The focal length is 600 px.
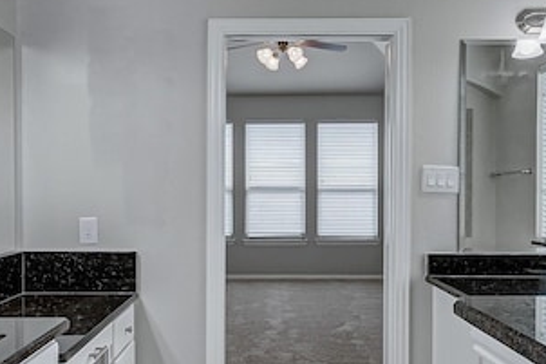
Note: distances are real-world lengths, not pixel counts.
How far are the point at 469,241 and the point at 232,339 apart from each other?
289 centimetres

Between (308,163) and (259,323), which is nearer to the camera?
(259,323)

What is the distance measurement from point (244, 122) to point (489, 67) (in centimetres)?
553

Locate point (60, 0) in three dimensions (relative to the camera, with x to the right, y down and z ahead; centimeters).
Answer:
(-100, -85, 282)

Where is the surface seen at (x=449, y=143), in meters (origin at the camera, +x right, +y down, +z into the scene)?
(0.82, -0.18, 2.83)

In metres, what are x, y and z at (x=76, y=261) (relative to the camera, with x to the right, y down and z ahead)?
(-0.92, 0.37, 2.80)

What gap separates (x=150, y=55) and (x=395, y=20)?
115 centimetres

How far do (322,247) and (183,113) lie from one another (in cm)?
566

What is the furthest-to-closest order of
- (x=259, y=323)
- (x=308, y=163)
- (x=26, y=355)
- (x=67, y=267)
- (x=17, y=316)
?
(x=308, y=163) → (x=259, y=323) → (x=67, y=267) → (x=17, y=316) → (x=26, y=355)

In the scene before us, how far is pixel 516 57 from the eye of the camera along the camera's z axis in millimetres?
2823

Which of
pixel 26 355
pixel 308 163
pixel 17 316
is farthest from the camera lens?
pixel 308 163

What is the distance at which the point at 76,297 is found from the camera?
267cm

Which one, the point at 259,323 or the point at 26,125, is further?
the point at 259,323

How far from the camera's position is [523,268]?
9.27ft

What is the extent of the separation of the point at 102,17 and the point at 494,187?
200cm

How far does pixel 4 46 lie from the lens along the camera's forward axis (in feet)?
8.87

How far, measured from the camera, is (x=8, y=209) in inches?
107

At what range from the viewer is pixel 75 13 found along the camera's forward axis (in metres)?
2.81

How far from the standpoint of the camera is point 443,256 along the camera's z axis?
2.80 m

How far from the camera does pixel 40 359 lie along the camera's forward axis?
165 cm

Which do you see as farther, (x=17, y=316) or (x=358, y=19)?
(x=358, y=19)

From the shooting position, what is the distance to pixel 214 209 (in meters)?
2.82

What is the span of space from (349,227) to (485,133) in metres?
5.48
